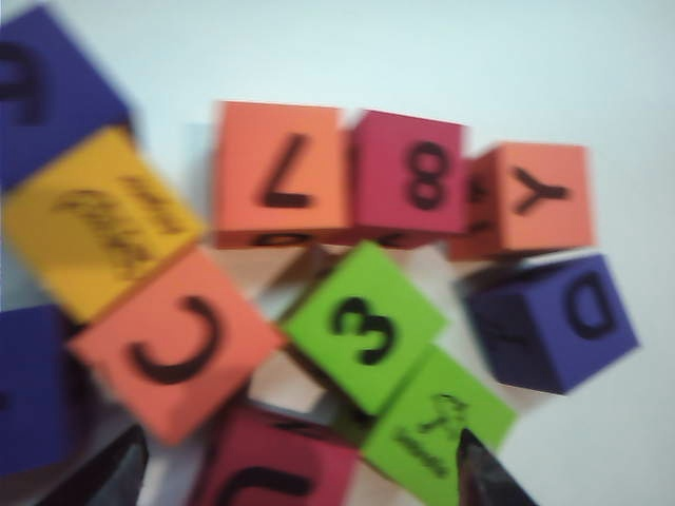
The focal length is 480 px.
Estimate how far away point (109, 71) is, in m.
0.219
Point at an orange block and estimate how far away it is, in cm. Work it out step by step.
Position in the image: (176, 348)
Edge pixels: (133, 297), (227, 397)
Apparent size = √((227 - 133)² + (397 - 297)²) = 137 px
Actual size ≈ 4.7 cm
Distance from the camera = focal length × actual size / apparent size = 480 × 4.7 / 137 = 16.5 cm
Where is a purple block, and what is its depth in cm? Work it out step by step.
Position in the image: (552, 324)
Edge pixels: (487, 354), (620, 301)
Apparent size = √((620 - 487)² + (354 - 301)²) = 143 px
Actual size ≈ 6.8 cm
Distance from the camera = focal length × actual size / apparent size = 480 × 6.8 / 143 = 22.8 cm
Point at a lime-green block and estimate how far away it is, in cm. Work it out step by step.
Position in the image: (366, 324)
Edge pixels: (322, 282), (412, 368)
Apparent size = √((412 - 322)² + (368 - 282)²) = 124 px
Actual size ≈ 5.0 cm
Distance from the camera = focal length × actual size / apparent size = 480 × 5.0 / 124 = 19.4 cm
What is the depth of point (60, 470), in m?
0.193
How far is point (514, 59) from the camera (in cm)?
29.1
